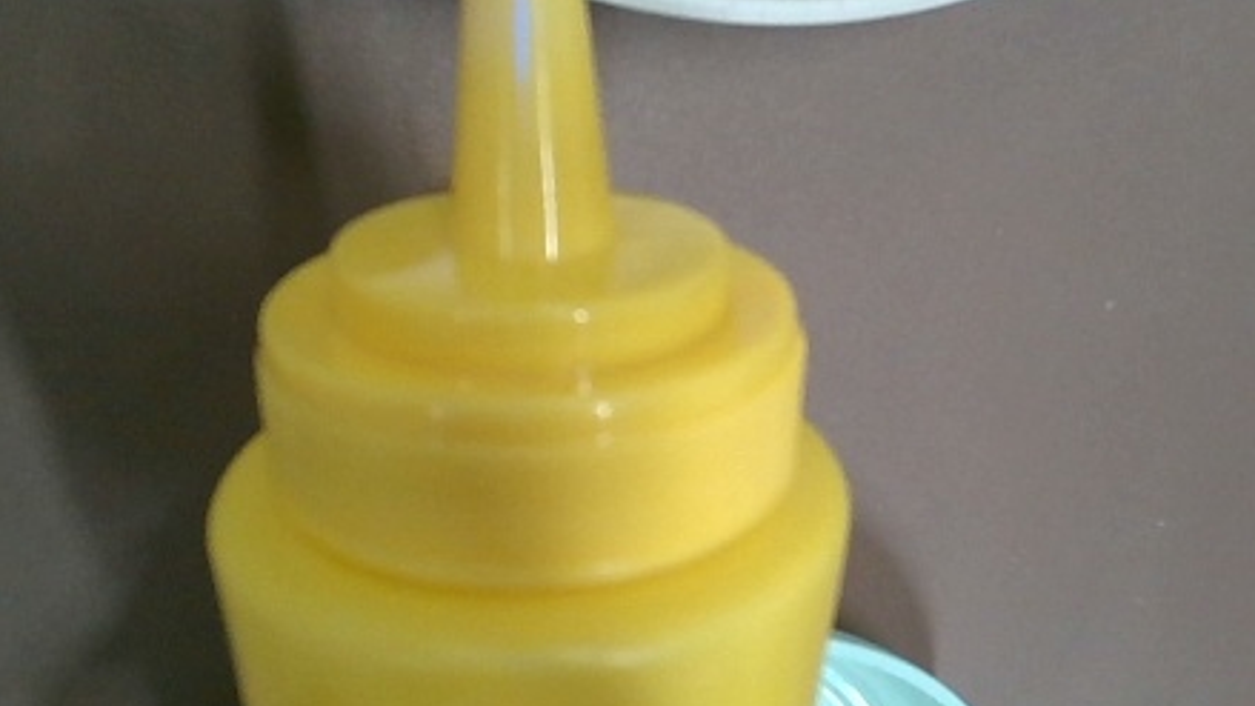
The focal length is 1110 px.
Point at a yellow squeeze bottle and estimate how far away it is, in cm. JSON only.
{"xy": [530, 518], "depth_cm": 7.6}
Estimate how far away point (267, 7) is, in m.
0.139
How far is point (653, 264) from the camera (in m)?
0.082
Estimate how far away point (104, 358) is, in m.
0.155
